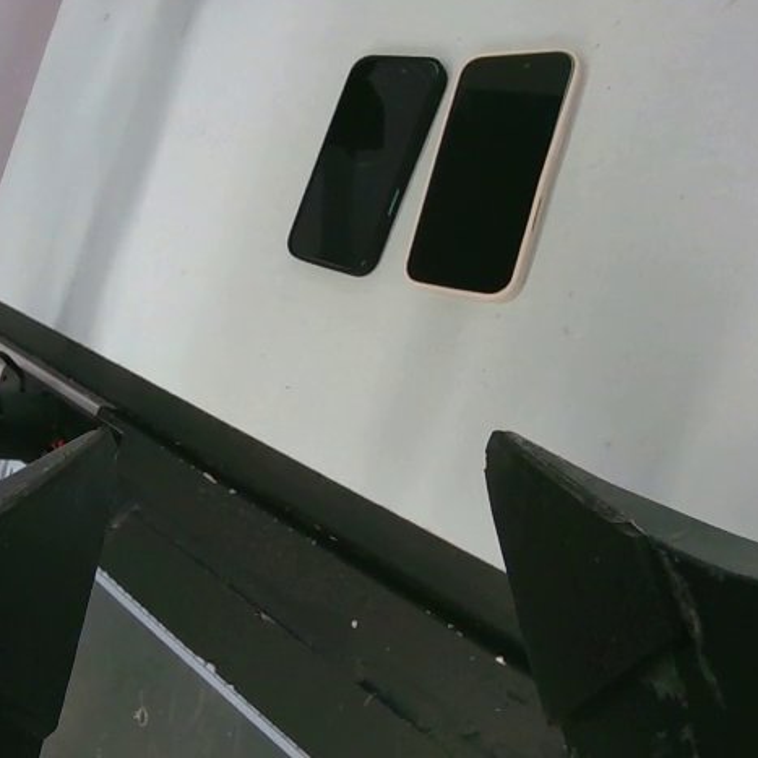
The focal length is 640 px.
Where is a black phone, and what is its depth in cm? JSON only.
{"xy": [369, 163], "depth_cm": 42.4}
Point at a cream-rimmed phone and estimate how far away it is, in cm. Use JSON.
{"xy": [492, 169], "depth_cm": 37.2}
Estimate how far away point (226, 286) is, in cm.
49.9
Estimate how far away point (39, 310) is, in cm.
64.9
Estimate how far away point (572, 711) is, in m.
0.102
